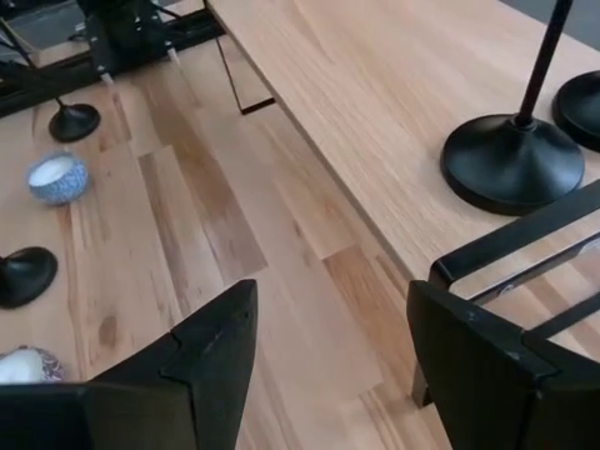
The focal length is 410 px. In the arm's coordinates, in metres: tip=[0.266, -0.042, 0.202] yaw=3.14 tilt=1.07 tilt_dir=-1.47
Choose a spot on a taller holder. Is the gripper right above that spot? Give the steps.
Taller holder: pixel (511, 160)
Going straight down, the gripper lands: below the image
Offset right in the image ≈ 0.083 m
Offset up in the image ≈ 0.094 m
Image right, in the arm's axes = (cos(yaw), sin(yaw)) = (cos(3.14), sin(3.14)) = (-1.000, 0.002)
Image up, in the arm's axes = (-sin(yaw), cos(yaw)) = (-0.002, -1.000)
Move = offset right × image right + offset up × image up = 0.083 × (-1.000, 0.002) + 0.094 × (-0.002, -1.000) = (-0.083, -0.094) m
New position = tip + move = (0.266, -0.042) + (-0.083, -0.094) = (0.183, -0.136) m
Distance to move = √((-0.083)² + (-0.094)²) = 0.125 m
Lined up (within 0.02 m)? 0.125 ≥ 0.02, so no
